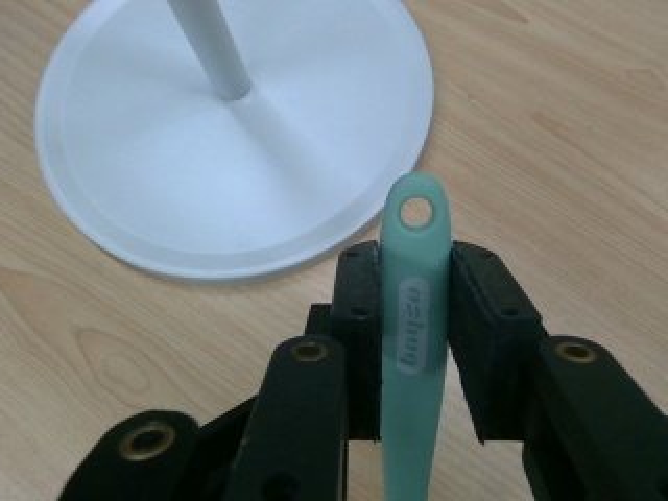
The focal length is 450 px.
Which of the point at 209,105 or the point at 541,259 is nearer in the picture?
the point at 541,259

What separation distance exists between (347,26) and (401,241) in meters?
0.20

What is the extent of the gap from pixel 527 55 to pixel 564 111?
0.04 m

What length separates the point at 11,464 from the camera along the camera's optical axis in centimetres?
20.5

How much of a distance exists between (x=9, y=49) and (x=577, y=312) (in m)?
0.34

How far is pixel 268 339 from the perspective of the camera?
0.21 metres

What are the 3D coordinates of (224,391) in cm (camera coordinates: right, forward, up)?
(-4.8, 20.6, -6.3)

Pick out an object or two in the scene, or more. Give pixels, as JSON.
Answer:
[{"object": "pale green spatula", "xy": [414, 222]}]

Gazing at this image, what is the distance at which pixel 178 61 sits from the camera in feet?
0.82

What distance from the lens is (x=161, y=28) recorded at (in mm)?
259

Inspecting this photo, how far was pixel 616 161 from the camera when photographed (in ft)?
0.72

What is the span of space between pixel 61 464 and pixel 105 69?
19.5 centimetres

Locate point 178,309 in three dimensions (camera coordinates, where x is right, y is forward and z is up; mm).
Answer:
(-73, 221, -28)

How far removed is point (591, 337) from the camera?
0.20m

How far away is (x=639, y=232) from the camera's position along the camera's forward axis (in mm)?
207

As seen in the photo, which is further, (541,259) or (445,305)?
(541,259)

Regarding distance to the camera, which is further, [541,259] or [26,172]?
[26,172]

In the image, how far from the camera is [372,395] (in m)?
0.08
